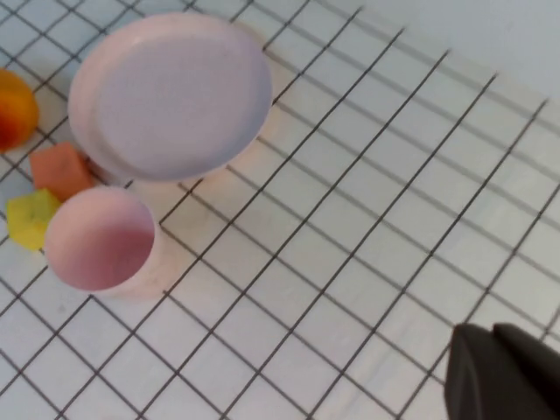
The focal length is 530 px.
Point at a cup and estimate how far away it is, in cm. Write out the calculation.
Position in the image: (99, 239)
Edge pixels: (53, 269), (146, 207)
Apparent size = sqrt((146 - 53)**2 + (269 - 207)**2) = 112 px
True size ~ 8.2 cm
Depth = focal length * true size / apparent size = 530 * 8.2 / 112 = 38.8 cm
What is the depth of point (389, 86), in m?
0.51
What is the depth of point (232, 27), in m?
0.53
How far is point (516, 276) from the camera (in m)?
0.43
